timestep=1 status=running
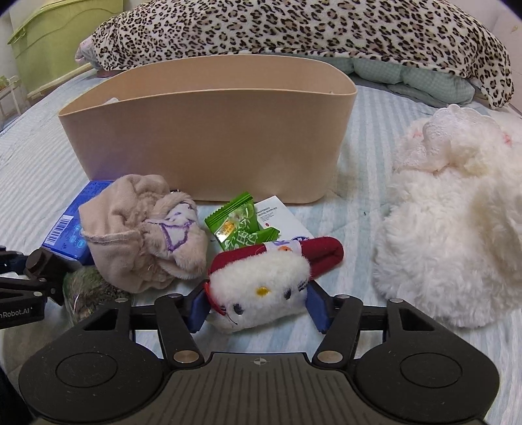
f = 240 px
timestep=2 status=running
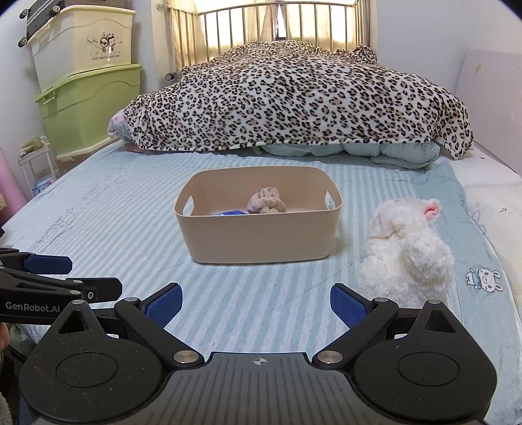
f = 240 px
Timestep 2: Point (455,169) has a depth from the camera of 62 centimeters.
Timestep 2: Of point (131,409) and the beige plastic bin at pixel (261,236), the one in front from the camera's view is point (131,409).
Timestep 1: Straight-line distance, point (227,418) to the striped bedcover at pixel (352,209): 22 centimeters.
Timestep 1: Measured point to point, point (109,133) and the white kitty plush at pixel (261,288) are 18 centimeters apart.
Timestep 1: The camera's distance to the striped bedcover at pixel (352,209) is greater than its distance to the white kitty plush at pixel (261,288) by 11 centimeters.
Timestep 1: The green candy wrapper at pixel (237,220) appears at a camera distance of 19 centimeters.
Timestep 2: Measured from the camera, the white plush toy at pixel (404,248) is 29 centimeters away.
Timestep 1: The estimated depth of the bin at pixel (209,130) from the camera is 17 centimeters.
